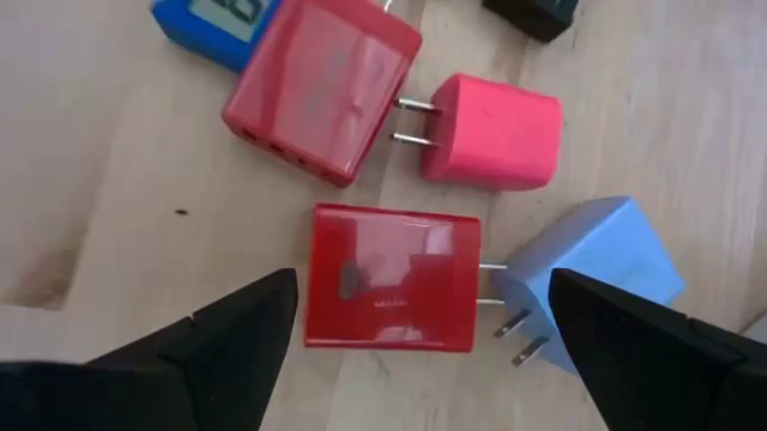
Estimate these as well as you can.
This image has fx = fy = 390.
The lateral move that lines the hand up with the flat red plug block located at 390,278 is 9 millimetres to the left.
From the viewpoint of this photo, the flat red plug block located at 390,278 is 118 millimetres away.
